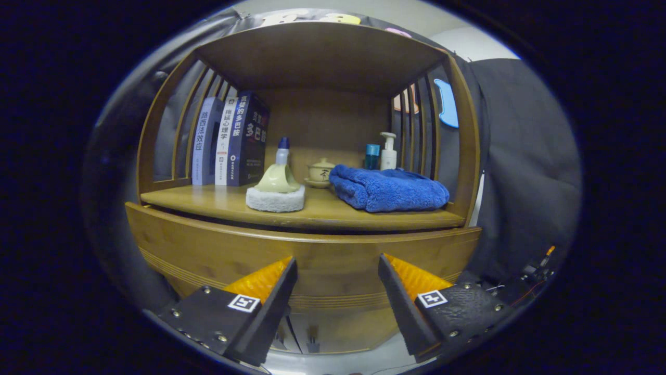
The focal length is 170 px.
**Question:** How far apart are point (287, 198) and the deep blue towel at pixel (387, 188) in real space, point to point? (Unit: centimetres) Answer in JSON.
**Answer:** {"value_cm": 11.9}

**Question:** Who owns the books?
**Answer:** Can't tell from the photo.

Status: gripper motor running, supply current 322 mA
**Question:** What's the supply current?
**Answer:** 322 mA

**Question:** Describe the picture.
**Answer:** A wide-angle view past two gripper fingers shows a wooden shelf unit holding books, a scrub brush, a small lidded pot, bottles and a folded blue towel.

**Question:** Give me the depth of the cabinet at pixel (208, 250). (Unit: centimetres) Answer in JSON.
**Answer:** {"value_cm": 12.6}

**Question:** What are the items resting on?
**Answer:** They are on a light brown wooden shelf.

